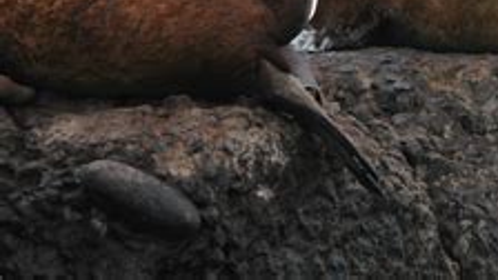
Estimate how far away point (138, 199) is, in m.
11.547
